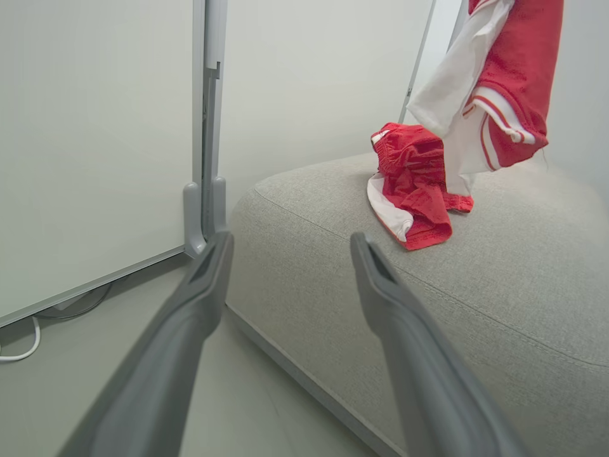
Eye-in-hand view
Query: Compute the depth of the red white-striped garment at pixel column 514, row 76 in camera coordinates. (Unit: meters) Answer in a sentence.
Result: Relative to the camera, the red white-striped garment at pixel column 514, row 76 sits at a depth of 0.248m.
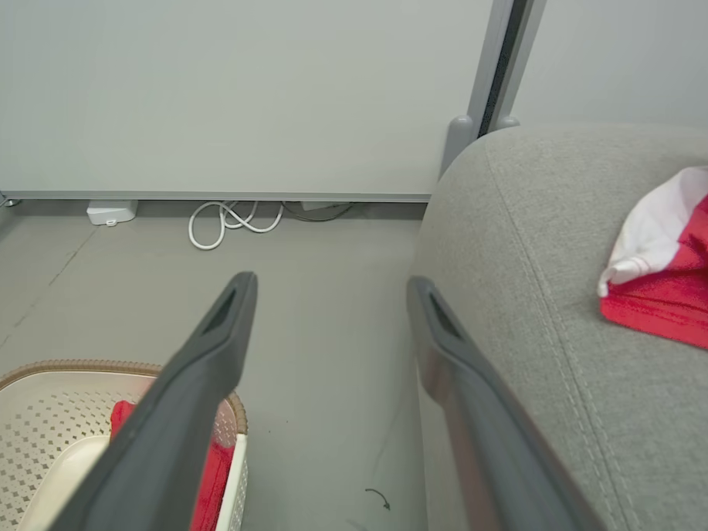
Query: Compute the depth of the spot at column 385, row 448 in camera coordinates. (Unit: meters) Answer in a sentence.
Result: Relative to the camera, the spot at column 385, row 448 sits at a depth of 0.480m.
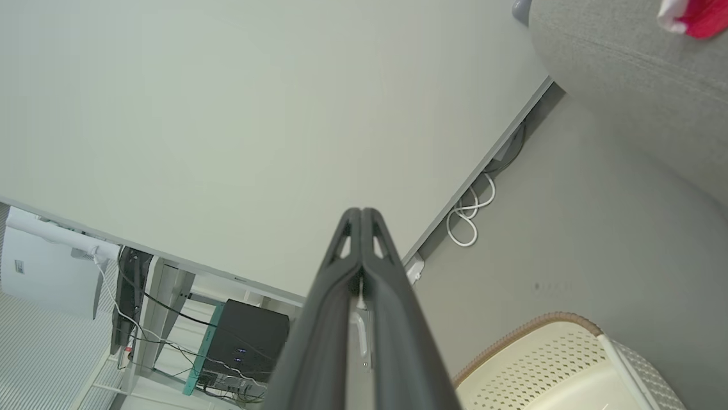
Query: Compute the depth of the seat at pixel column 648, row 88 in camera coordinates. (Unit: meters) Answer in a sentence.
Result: Relative to the camera, the seat at pixel column 648, row 88 sits at a depth of 0.209m.
